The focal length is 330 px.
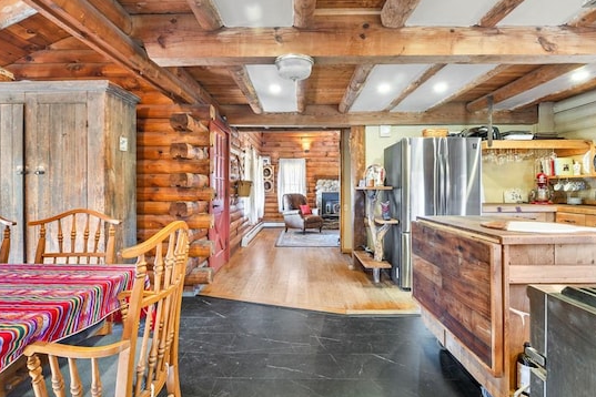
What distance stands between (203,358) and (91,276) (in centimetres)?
112

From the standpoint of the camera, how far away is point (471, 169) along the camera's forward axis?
3.78 meters

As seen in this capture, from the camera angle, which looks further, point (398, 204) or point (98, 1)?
point (398, 204)

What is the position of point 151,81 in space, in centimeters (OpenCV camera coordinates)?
(-131, -104, 299)

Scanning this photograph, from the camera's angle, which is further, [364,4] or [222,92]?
[222,92]

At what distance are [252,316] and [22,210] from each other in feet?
7.05

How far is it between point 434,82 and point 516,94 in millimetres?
1139

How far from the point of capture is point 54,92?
278 cm

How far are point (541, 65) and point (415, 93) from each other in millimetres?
1184

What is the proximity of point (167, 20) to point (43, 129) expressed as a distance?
4.69 feet

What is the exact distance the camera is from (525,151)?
4.63m

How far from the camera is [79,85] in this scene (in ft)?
9.07

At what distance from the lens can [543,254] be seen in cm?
154

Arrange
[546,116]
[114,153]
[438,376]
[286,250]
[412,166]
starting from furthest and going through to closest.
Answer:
1. [286,250]
2. [546,116]
3. [412,166]
4. [114,153]
5. [438,376]

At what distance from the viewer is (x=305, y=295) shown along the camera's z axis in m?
3.51

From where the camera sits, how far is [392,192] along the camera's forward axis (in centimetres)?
418

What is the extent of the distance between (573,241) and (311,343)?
172cm

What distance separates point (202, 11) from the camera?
2.12m

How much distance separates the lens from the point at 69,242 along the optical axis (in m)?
2.83

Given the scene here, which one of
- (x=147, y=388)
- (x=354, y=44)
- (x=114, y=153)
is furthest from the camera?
(x=114, y=153)

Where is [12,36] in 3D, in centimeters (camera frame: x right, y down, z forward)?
(-270, -153, 316)

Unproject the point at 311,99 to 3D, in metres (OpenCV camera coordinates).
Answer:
(0.18, -1.35, 4.59)

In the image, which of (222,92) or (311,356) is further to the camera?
(222,92)
